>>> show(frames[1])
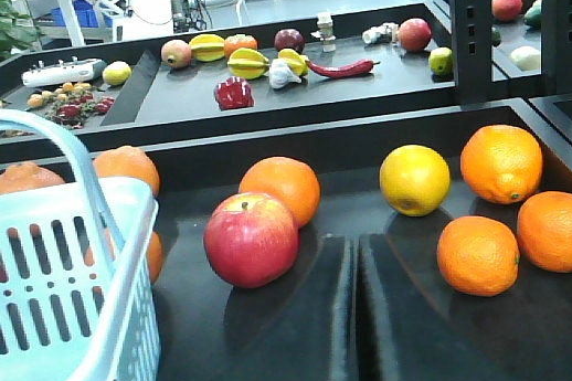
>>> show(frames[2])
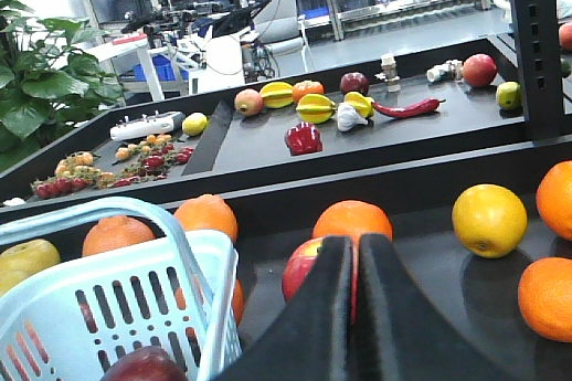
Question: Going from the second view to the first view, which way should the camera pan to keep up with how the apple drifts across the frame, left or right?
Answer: Left

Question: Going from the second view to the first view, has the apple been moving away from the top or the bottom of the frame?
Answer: The top

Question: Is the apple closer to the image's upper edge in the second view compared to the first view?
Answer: Yes

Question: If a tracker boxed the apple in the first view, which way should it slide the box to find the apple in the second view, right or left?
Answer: Right

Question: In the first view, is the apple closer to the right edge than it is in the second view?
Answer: No

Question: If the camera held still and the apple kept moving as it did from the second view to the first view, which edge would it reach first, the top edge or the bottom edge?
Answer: The bottom edge

